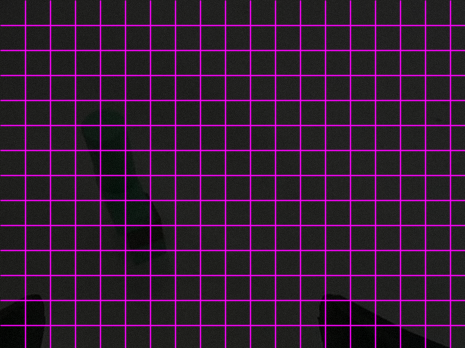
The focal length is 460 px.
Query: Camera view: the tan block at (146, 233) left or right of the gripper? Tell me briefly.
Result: Left, judging by the image.
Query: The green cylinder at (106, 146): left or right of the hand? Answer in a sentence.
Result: That's left.
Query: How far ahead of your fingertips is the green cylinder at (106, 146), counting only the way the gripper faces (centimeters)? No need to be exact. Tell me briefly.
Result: Approx. 16 cm.
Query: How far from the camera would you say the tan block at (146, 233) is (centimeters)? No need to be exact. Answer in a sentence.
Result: I'd estimate 36 cm.
